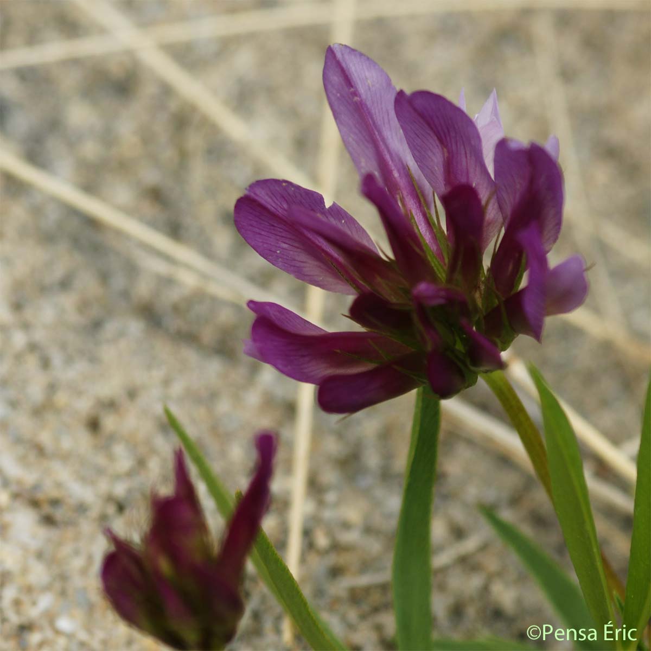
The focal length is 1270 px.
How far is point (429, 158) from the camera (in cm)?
11.2
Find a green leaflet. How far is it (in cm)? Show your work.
Pixel: (574, 504)
Edges: (531, 365), (603, 625)
Size in the image = √((603 − 531)² + (625 − 365)²) = 270 px
Real size ≈ 2.3 cm
Depth = focal length × real size ÷ size in the image = 1270 × 2.3 ÷ 270 = 10.8 cm
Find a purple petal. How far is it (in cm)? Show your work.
Pixel: (374, 128)
Edges: (332, 46), (434, 249)
Size in the image = √((434 − 332)² + (249 − 46)²) = 227 px
Real size ≈ 2.1 cm
Depth = focal length × real size ÷ size in the image = 1270 × 2.1 ÷ 227 = 11.7 cm
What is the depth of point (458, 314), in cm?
10.5
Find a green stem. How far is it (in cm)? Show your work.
Pixel: (534, 448)
Edges: (491, 372), (622, 597)
Size in the image = √((622 − 491)² + (597 − 372)²) = 260 px
Real size ≈ 2.4 cm
Depth = focal length × real size ÷ size in the image = 1270 × 2.4 ÷ 260 = 11.7 cm
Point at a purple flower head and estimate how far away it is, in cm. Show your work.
Pixel: (427, 250)
Edges: (320, 404), (495, 91)
Size in the image = √((495 − 320)² + (404 − 91)²) = 359 px
Real size ≈ 3.1 cm
Depth = focal length × real size ÷ size in the image = 1270 × 3.1 ÷ 359 = 11.0 cm
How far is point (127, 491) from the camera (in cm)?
15.3
